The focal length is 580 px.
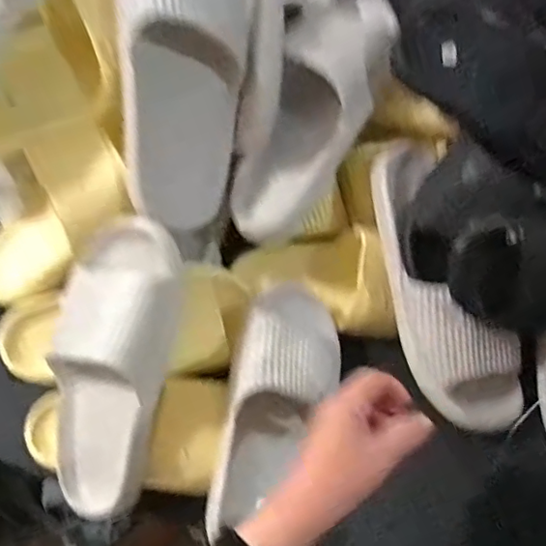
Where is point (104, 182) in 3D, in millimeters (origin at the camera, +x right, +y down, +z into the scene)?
(-151, -77, 582)

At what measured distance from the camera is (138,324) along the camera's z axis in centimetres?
50.0

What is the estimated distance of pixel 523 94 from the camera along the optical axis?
1.761 feet

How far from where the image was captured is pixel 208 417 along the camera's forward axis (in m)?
0.55

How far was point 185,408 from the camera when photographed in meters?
0.54

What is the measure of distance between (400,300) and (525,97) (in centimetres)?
21.6

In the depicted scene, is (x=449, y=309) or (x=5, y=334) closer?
(x=449, y=309)

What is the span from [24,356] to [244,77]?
0.33 metres

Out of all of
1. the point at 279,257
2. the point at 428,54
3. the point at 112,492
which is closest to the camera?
the point at 112,492

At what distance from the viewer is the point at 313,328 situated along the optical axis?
552mm

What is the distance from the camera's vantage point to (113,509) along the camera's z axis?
497 mm

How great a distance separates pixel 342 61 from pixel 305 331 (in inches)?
9.81

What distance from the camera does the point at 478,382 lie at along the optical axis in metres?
0.52

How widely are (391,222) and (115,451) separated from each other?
33.1cm

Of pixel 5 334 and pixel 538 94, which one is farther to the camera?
pixel 5 334

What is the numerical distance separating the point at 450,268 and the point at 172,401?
0.28 meters

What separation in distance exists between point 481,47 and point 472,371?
11.62 inches

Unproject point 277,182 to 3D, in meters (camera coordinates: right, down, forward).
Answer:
(0.008, -0.083, 0.589)

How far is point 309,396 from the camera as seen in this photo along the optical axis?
0.49 metres

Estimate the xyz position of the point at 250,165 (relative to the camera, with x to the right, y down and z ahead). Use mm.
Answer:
(-17, -97, 588)

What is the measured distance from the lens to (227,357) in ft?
1.84

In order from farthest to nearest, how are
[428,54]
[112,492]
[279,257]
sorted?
[279,257], [428,54], [112,492]

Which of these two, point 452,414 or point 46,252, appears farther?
point 46,252
